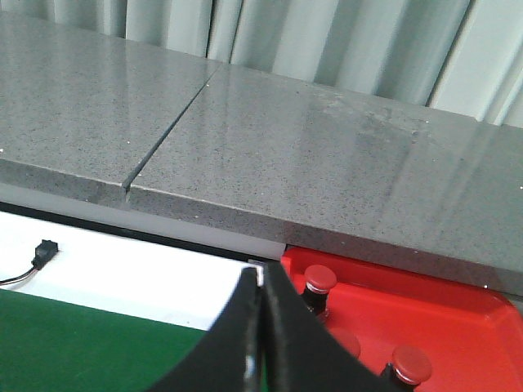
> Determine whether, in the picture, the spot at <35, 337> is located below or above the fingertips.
Below
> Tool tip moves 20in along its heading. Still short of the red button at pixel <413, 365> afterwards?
No
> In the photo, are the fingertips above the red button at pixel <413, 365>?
Yes
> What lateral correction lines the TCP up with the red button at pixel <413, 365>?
Right: 143mm
